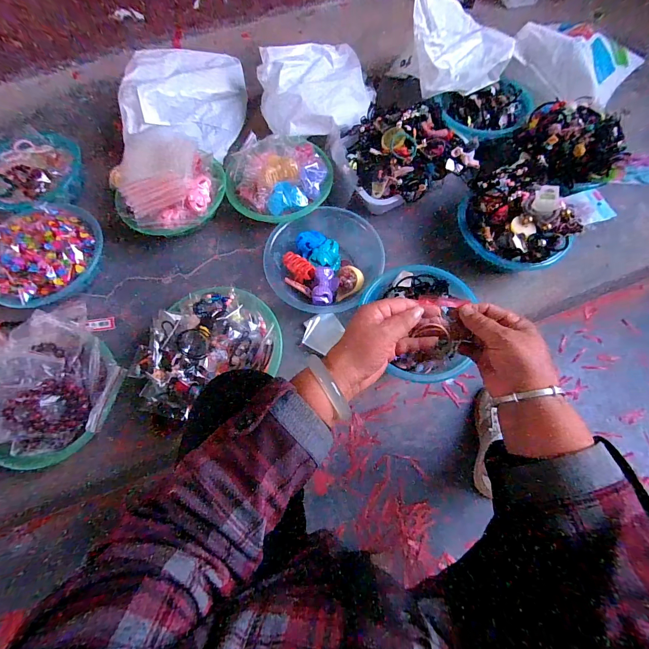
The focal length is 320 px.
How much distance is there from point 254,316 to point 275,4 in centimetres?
107.3

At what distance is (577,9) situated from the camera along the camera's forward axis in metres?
1.050

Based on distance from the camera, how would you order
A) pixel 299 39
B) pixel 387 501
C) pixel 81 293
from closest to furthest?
pixel 81 293, pixel 387 501, pixel 299 39

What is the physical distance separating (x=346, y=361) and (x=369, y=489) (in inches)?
21.68

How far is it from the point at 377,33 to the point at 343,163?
70.8 centimetres

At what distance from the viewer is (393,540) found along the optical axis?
69.3 cm

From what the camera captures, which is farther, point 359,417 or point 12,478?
point 359,417

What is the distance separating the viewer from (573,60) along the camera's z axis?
2.483 feet

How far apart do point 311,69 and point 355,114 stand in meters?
0.154

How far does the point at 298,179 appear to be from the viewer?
681mm

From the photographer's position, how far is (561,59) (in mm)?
765

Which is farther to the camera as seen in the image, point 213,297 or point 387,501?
point 387,501

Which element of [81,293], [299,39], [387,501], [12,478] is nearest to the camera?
[12,478]

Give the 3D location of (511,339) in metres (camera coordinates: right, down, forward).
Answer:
(0.180, 0.014, 0.308)

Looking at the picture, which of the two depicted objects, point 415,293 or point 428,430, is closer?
point 415,293

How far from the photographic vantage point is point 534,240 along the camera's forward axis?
0.615 meters

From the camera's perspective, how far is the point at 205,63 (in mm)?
853

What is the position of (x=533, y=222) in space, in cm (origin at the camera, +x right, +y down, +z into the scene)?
(40.7, -19.7, 62.4)

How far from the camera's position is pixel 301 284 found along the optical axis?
0.688m

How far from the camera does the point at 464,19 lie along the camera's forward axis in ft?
2.681

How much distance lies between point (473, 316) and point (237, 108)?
877 millimetres

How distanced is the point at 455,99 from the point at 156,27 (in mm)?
941

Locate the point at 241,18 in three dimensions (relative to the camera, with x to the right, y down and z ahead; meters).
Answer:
(-0.263, -0.963, 1.013)
